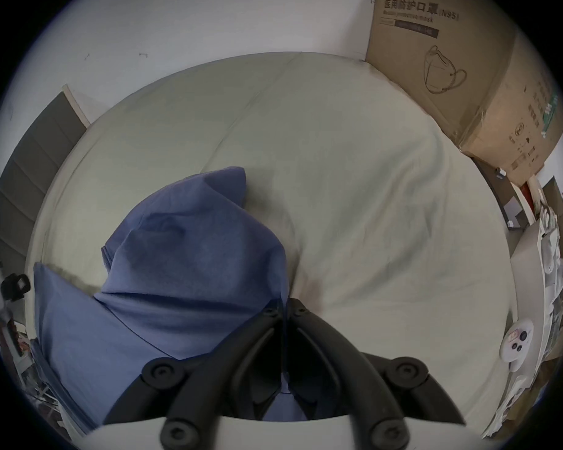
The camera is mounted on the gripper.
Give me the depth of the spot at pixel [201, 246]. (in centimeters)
12.1 centimeters

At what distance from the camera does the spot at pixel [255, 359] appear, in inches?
2.2 inches

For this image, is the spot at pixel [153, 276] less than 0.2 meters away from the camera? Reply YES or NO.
YES

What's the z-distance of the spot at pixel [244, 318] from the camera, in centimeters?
10.4 centimeters

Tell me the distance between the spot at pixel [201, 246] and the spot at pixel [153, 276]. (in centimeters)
5.1 centimeters

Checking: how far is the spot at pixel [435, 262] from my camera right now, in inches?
4.2 inches

